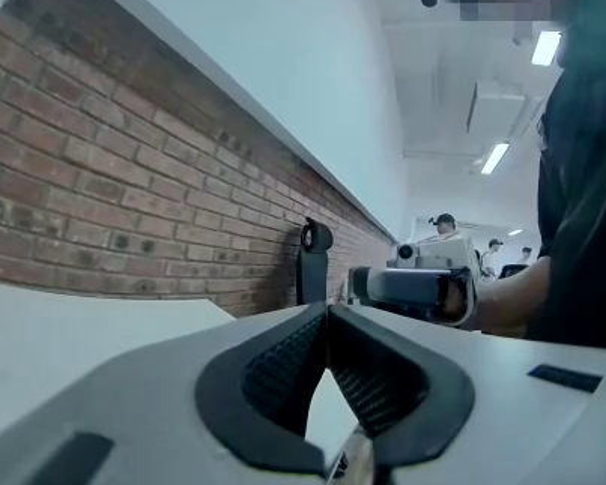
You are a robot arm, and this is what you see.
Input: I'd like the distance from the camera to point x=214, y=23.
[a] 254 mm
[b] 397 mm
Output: b
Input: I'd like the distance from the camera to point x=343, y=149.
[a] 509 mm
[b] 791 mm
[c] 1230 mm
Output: c
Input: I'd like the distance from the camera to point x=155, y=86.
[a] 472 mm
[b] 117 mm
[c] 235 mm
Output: a
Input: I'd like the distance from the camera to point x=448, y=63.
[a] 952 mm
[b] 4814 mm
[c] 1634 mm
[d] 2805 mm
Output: c
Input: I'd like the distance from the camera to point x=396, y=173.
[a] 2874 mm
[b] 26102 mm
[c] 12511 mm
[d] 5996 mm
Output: a
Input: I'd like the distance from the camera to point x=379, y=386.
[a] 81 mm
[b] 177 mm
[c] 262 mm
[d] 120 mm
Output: a
